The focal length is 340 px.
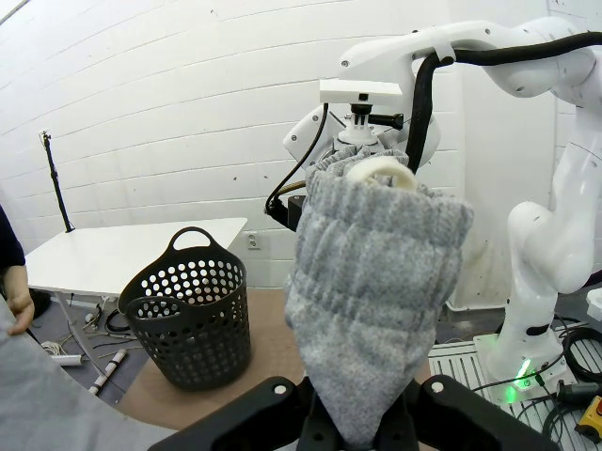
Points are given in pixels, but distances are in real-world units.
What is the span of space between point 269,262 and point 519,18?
1.958m

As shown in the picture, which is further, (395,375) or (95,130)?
(95,130)

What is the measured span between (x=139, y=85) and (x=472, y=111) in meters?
1.771

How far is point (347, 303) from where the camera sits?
0.265 feet

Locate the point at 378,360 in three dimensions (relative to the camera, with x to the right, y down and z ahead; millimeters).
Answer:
(19, 32, 78)

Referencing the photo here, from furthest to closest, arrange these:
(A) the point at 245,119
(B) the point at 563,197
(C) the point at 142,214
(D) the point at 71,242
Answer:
(C) the point at 142,214 → (A) the point at 245,119 → (D) the point at 71,242 → (B) the point at 563,197

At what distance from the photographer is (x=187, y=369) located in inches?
21.19

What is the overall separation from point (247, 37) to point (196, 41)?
0.282m

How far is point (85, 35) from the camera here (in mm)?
1539

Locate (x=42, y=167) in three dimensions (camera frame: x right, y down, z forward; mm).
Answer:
(-1873, -454, 1938)

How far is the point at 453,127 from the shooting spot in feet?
4.946

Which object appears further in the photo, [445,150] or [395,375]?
[445,150]

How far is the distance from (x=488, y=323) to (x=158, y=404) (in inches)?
72.29

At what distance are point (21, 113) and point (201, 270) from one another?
7.762ft

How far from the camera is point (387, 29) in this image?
1410 mm

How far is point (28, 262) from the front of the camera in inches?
47.64

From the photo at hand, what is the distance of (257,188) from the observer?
1.759m

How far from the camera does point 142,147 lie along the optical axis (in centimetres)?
176.8

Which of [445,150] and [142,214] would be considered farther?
[142,214]

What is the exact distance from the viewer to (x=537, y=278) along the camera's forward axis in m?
0.541

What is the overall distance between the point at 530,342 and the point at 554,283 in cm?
17.8

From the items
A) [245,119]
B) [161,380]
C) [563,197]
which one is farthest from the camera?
[245,119]

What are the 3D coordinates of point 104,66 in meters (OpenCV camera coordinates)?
(-1.160, -0.973, 1.616)
